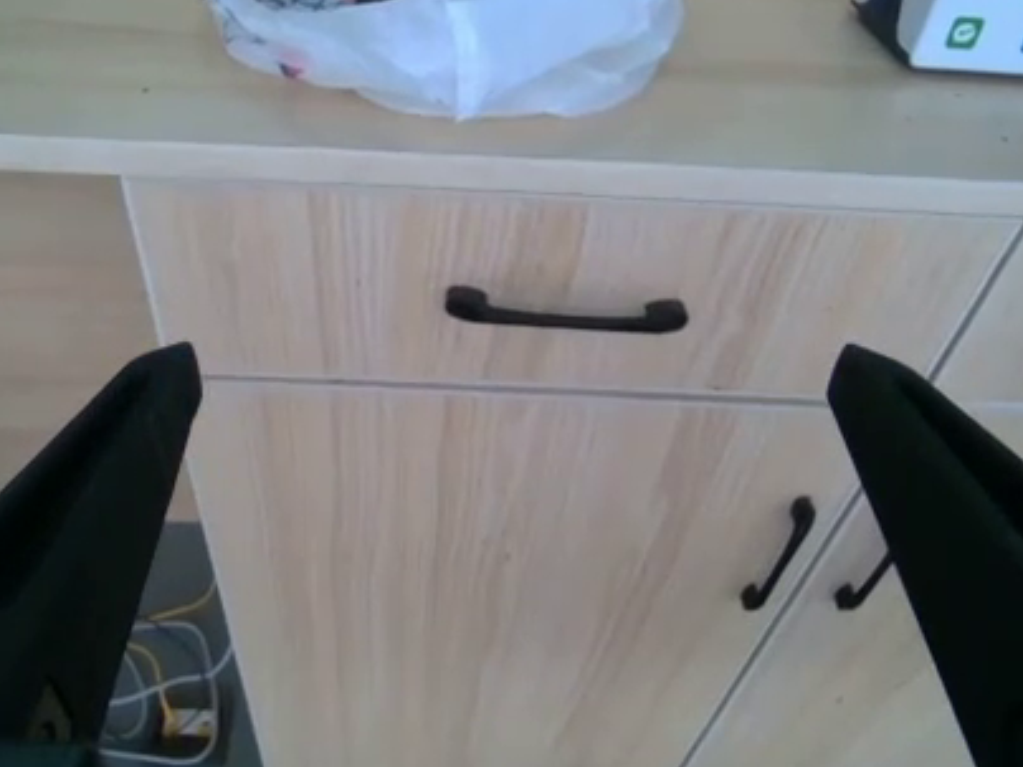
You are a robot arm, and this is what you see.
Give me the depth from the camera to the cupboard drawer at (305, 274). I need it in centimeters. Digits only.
44.4
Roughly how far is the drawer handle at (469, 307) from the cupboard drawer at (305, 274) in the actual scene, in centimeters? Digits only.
8.9
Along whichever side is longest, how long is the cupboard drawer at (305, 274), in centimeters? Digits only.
44.5
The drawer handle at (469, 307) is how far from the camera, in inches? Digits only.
17.5
